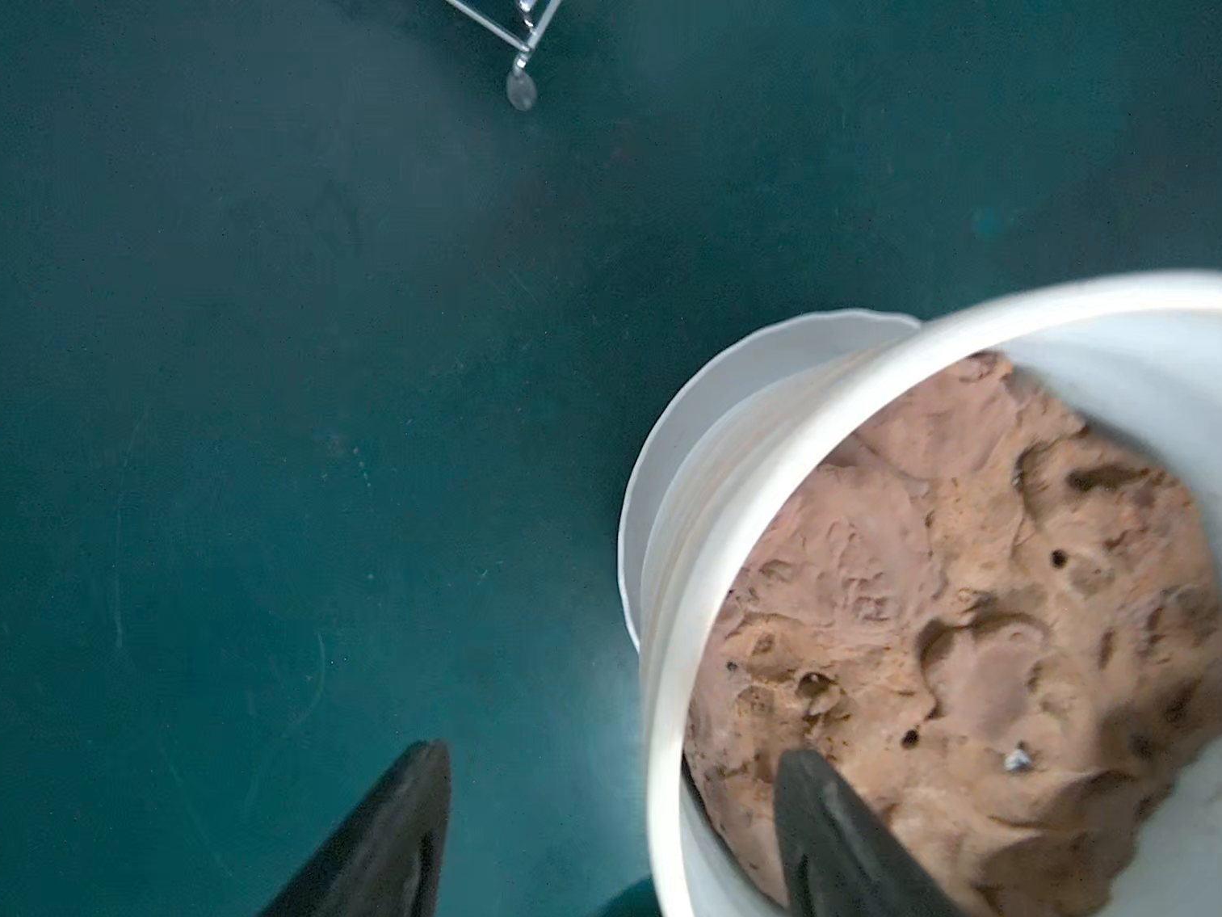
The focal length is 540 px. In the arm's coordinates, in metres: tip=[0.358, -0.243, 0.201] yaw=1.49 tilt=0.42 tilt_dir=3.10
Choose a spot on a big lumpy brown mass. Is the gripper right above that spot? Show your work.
Big lumpy brown mass: at (975, 628)
Going straight down, the gripper lands at: (624, 561)
Gap right in the image ≈ 0.108 m
Gap up in the image ≈ 0.004 m
Image right, in the arm's axes = (cos(yaw), sin(yaw)) = (cos(1.49), sin(1.49)) = (0.081, 0.997)
Image up, in the arm's axes = (-sin(yaw), cos(yaw)) = (-0.997, 0.081)
Move = gap right · image right + gap up · image up = 0.108 · (0.081, 0.997) + 0.004 · (-0.997, 0.081) = (0.005, 0.108) m
New position = tip + move = (0.358, -0.243) + (0.005, 0.108) = (0.363, -0.135) m
Distance to move = √(0.005² + 0.108²) = 0.108 m
Lined up (within 0.02 m)? 0.108 ≥ 0.02, so no
